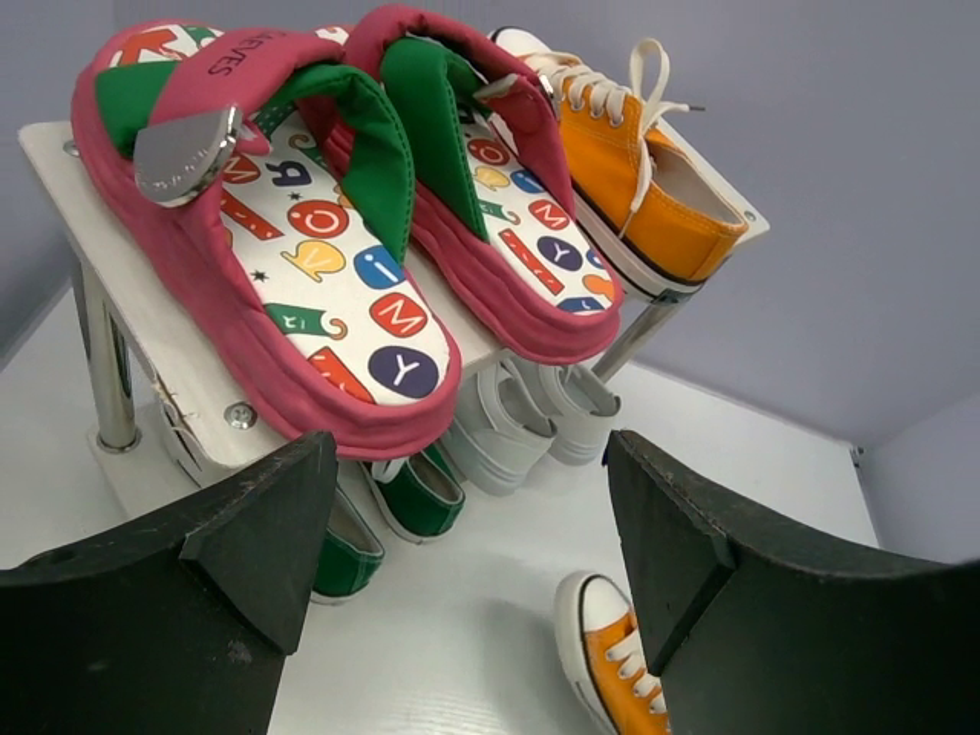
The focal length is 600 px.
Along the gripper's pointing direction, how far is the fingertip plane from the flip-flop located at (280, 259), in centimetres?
9.9 centimetres

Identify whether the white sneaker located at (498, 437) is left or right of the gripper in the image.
right

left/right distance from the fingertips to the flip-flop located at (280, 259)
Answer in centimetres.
left: 7.6 centimetres

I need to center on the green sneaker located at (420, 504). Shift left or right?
left

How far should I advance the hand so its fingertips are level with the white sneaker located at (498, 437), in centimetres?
21.3 centimetres

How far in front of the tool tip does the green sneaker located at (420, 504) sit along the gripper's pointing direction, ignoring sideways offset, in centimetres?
14.4 centimetres

